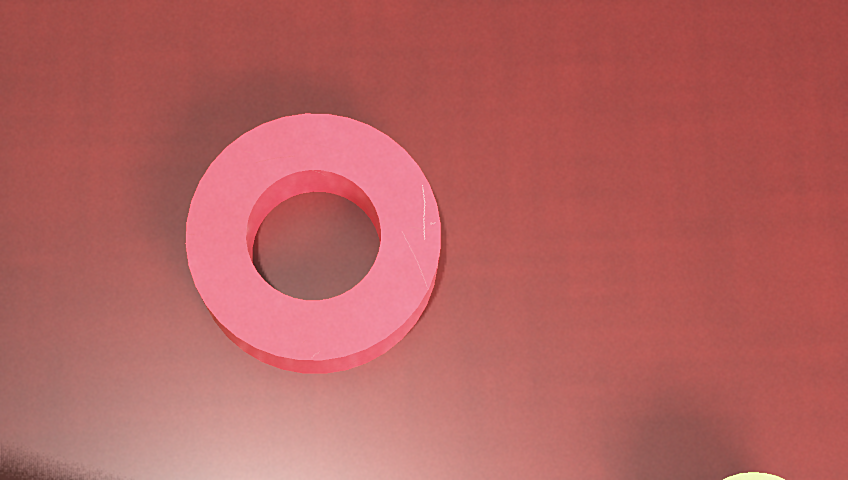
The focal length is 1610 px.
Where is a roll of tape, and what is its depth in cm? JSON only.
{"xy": [288, 173], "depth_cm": 38.5}
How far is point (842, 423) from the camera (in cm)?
39.3
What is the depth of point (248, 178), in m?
0.384
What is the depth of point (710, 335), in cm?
39.7
